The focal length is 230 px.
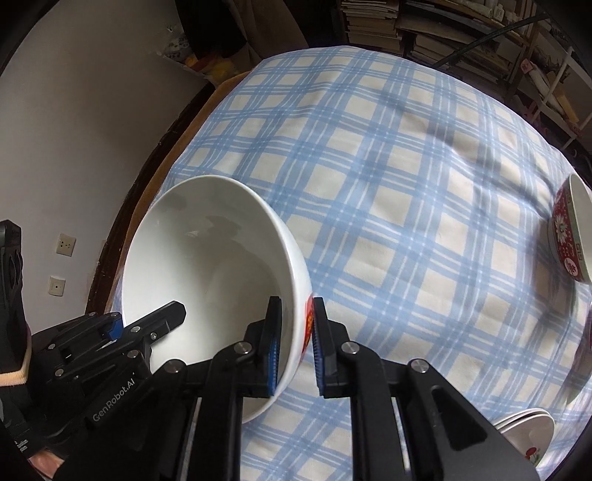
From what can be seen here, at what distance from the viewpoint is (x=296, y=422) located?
149 mm

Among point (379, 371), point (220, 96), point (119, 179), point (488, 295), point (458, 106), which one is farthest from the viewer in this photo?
point (119, 179)

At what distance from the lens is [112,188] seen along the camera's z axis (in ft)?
2.35

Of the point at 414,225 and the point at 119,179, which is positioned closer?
the point at 414,225

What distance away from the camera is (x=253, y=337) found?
0.289 feet

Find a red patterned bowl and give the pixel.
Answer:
(568, 229)

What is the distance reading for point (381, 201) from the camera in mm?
169

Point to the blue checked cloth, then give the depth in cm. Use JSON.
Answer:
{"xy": [407, 185], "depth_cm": 16.8}

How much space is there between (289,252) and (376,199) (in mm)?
109

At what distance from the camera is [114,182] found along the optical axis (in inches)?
28.04

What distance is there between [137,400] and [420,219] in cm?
19.8

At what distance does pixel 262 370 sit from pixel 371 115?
0.753 feet

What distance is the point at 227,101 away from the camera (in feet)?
0.91

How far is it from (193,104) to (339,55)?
90.1cm

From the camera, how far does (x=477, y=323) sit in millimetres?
126

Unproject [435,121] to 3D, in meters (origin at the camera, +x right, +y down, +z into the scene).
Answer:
(0.143, -0.127, 0.176)

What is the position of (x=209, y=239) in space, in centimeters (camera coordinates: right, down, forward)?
(-5.9, -0.5, 15.2)

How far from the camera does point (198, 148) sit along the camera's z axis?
0.26 metres

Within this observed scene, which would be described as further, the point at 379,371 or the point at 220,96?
the point at 220,96
